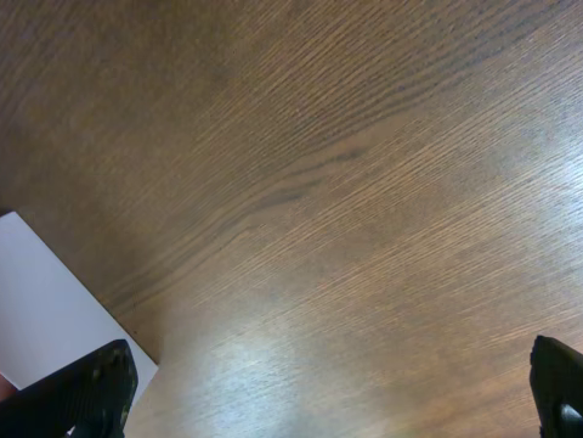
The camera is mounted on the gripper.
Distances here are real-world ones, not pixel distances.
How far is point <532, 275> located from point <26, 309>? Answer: Around 37.8 cm, point to point.
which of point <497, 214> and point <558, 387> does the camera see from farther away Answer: point <497, 214>
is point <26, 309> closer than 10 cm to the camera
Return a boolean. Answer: False
